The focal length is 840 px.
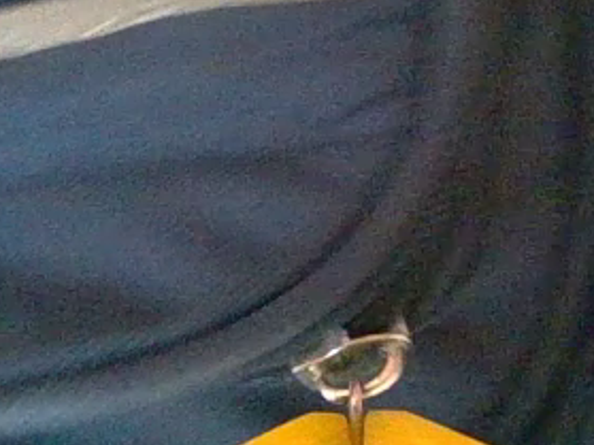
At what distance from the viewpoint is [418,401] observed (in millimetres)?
153

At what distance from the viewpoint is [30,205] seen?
0.157 m

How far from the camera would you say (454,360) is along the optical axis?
0.506 ft

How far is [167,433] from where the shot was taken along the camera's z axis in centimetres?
15.9

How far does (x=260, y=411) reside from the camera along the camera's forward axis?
0.154 metres

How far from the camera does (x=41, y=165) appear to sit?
15.6 cm

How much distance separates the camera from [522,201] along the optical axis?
0.505 feet

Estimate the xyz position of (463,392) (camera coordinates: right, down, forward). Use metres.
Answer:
(0.030, 0.031, 0.155)

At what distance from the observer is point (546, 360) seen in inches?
6.21

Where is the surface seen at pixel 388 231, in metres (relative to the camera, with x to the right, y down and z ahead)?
(0.015, 0.001, 0.139)

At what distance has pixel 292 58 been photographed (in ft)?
0.465

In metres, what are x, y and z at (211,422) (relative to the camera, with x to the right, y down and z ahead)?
(-0.015, 0.036, 0.156)
